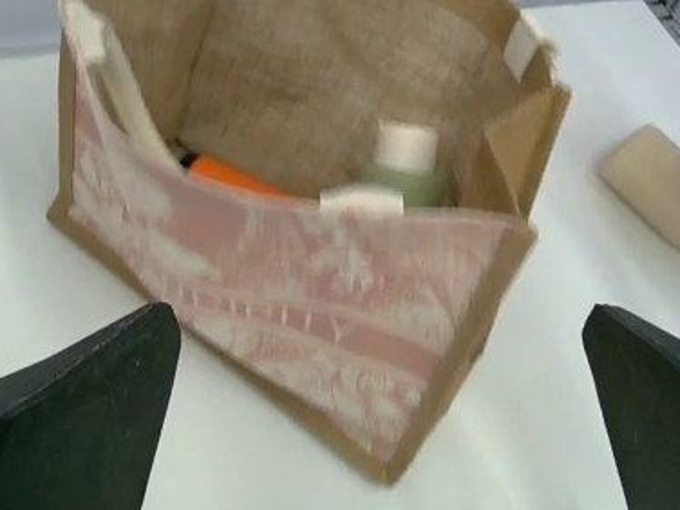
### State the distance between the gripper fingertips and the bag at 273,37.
About 41.0 cm

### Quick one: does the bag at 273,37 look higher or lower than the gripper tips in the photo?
Higher

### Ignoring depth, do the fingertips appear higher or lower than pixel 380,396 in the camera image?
Higher

